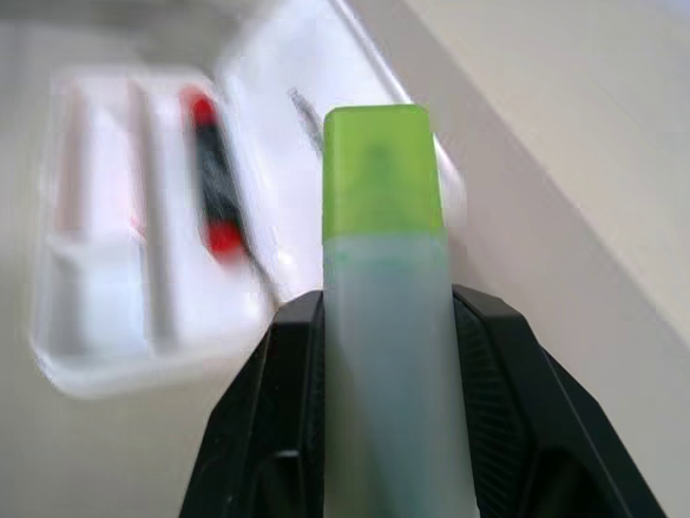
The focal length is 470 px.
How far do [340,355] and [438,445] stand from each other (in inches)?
0.88

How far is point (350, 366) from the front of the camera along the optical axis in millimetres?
82

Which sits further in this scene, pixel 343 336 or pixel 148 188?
pixel 148 188

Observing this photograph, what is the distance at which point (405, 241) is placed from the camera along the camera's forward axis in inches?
3.54

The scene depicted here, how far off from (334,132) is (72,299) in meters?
0.126

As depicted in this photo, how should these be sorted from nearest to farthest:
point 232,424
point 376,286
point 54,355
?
point 232,424, point 376,286, point 54,355

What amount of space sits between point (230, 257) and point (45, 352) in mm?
72

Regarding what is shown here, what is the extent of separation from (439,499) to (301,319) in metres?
0.036

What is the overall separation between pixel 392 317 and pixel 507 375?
0.025 metres

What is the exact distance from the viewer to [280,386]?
0.064m

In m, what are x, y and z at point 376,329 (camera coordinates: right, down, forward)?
(0.006, 0.013, 0.083)

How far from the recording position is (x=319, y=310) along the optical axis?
0.292 ft

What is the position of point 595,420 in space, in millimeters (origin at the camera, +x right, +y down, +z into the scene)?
(34, 22, 61)

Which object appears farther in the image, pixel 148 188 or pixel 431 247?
pixel 148 188

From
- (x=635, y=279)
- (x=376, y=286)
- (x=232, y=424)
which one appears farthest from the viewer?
(x=635, y=279)

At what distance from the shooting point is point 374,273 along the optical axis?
0.088m

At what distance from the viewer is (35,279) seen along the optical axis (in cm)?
17.3

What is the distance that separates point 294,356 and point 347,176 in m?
0.043

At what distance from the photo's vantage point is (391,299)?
0.280 feet

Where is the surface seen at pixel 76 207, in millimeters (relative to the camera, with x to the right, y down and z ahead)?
(-115, -22, 198)

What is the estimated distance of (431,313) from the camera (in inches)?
3.35

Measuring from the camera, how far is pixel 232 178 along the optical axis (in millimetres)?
211

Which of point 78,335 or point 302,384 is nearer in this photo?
point 302,384
